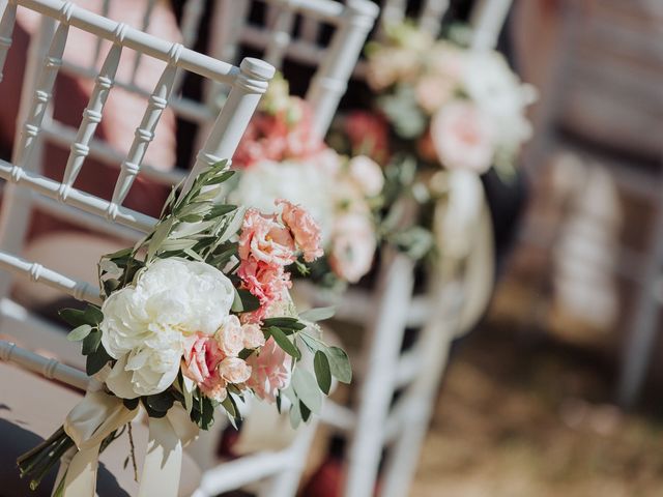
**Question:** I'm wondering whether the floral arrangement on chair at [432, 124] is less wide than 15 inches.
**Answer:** Yes

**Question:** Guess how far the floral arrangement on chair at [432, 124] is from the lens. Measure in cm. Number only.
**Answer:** 202.3

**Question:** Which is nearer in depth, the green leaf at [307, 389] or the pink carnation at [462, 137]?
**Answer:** green leaf

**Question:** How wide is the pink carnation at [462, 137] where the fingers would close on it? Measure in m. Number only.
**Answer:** 0.077

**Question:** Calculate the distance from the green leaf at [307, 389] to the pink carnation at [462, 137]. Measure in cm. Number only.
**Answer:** 78.3

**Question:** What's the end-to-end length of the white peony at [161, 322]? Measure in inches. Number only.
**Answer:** 4.9

